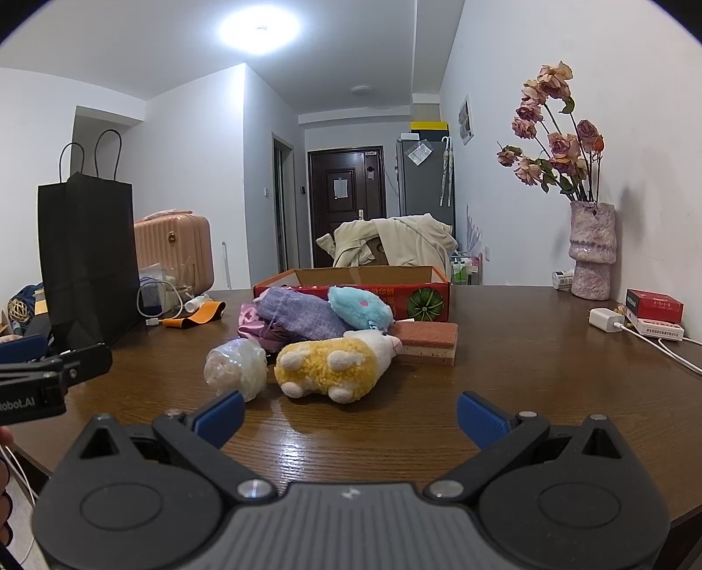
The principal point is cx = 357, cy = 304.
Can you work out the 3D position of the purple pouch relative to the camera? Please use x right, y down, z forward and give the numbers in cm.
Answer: -6.0, 0.1, 38.8
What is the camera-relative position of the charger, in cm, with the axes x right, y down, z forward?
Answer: 41.7, 0.1, 42.2
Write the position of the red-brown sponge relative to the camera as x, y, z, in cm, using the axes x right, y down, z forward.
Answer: 8.9, 2.7, 36.9
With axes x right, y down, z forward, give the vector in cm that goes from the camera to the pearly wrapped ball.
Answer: -10.8, 4.8, 28.6
